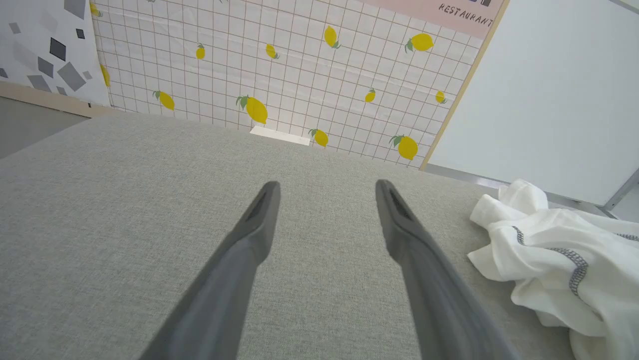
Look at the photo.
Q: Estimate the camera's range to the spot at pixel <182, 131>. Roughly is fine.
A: 15 inches
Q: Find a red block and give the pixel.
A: Red block not found
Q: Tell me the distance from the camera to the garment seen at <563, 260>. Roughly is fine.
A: 7 inches
